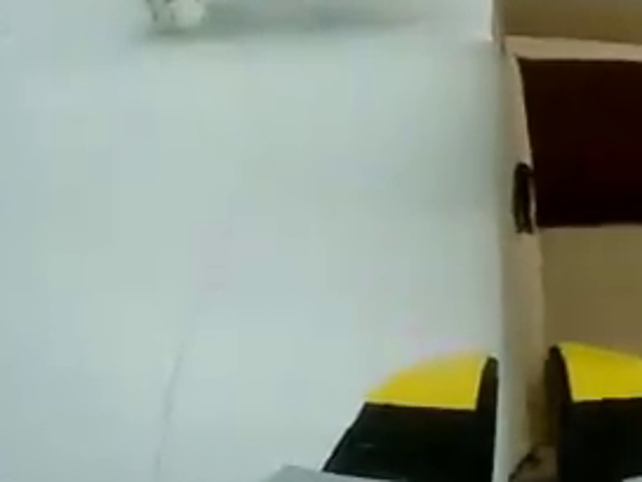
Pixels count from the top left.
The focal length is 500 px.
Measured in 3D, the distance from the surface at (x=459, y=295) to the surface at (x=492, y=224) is 4.4 cm.
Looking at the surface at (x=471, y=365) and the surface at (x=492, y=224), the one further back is the surface at (x=492, y=224).
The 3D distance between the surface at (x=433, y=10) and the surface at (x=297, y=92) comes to 14.0 cm.
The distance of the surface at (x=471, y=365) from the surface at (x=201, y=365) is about 16.3 cm.
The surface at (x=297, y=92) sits 33.4 cm from the camera.
